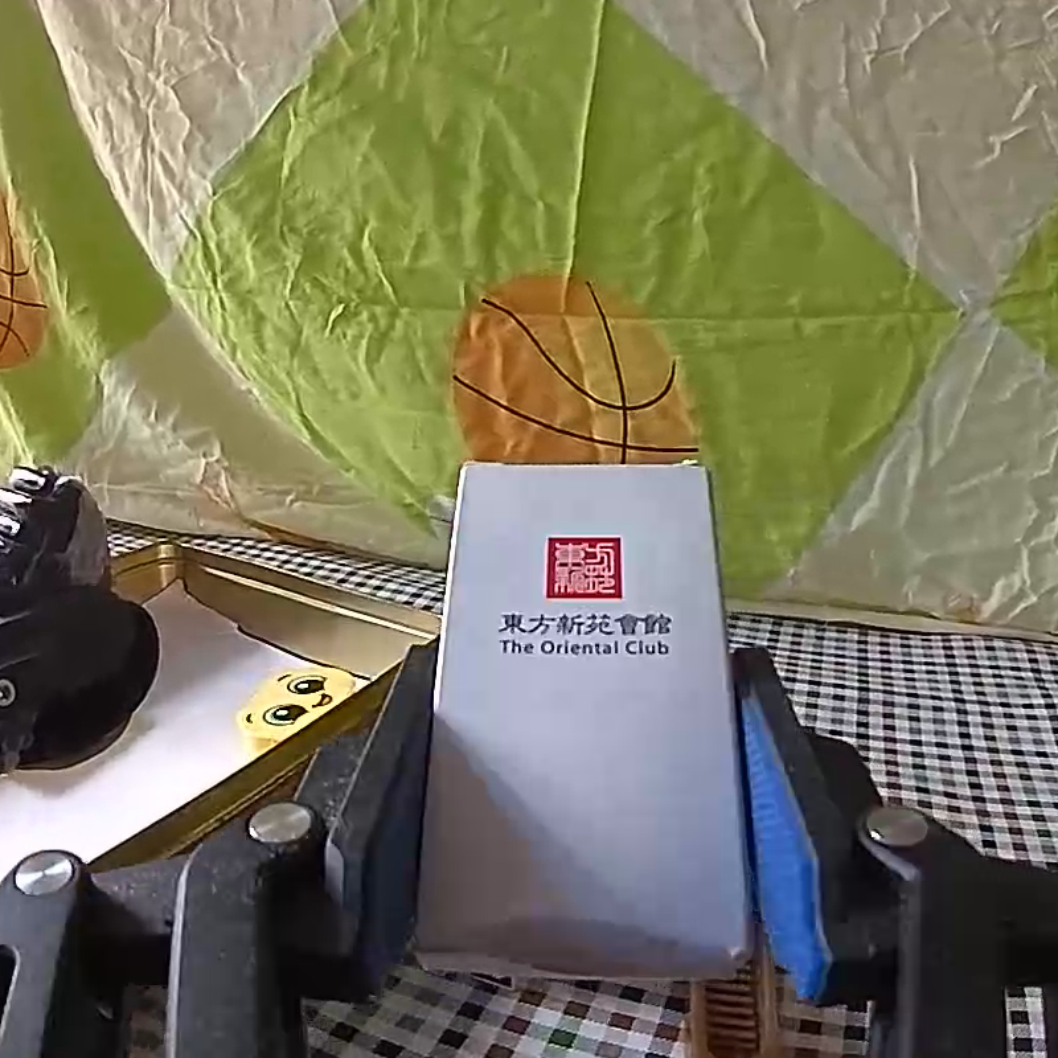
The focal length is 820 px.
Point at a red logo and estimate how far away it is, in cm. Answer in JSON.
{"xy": [583, 565], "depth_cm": 11.8}
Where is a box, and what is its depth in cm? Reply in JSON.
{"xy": [583, 786], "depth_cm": 9.7}
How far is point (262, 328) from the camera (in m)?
0.523
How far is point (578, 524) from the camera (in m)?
0.122
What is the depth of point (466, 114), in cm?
46.9
